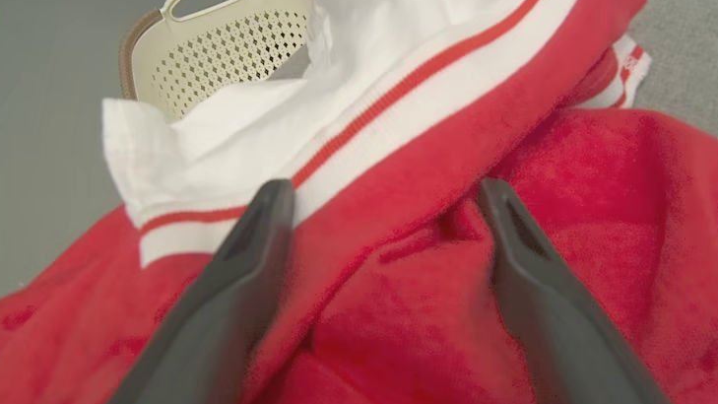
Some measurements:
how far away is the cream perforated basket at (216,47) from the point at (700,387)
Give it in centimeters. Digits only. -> 65
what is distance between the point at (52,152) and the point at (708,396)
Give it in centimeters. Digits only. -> 81
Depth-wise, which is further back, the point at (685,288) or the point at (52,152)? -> point at (52,152)
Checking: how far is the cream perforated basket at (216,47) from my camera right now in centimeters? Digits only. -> 64
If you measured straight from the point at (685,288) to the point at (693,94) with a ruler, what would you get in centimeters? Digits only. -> 10
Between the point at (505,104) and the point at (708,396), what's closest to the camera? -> point at (708,396)
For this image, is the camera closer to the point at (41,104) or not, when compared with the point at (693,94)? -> no
